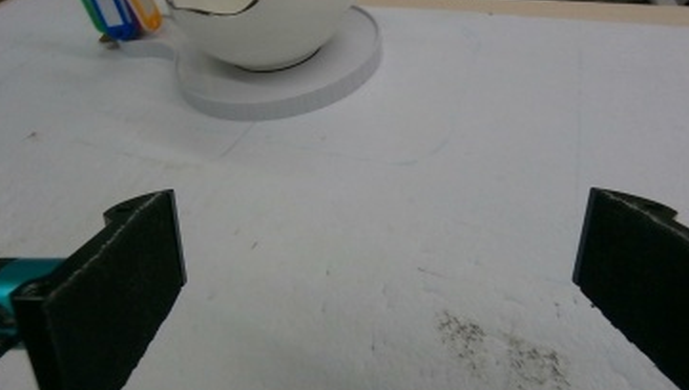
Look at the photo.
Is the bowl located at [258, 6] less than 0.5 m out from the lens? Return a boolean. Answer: true
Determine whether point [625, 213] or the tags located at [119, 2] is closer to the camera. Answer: point [625, 213]
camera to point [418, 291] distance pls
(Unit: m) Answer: approximately 0.187 m
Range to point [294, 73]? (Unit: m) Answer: approximately 0.296 m
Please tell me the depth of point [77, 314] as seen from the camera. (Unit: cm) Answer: approximately 5.8 cm
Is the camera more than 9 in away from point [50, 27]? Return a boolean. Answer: true
